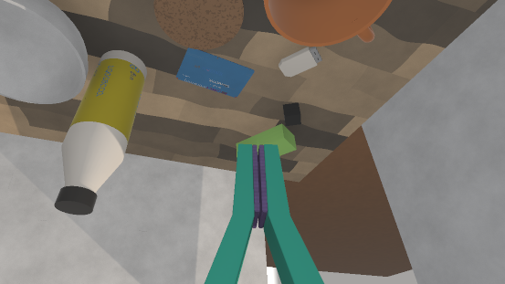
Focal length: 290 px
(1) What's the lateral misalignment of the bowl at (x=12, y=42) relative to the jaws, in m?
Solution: It's 0.254 metres left.
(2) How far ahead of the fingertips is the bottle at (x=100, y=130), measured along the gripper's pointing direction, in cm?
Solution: 9.1 centimetres in the pointing direction.
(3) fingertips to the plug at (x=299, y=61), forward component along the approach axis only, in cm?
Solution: Approx. 19.9 centimetres.
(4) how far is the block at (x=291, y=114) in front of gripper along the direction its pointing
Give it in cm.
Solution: Something like 18.7 centimetres.
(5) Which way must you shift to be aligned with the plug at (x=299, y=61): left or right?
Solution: Should be right.
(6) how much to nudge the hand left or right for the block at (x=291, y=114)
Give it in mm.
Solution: Approximately 66 millimetres right.
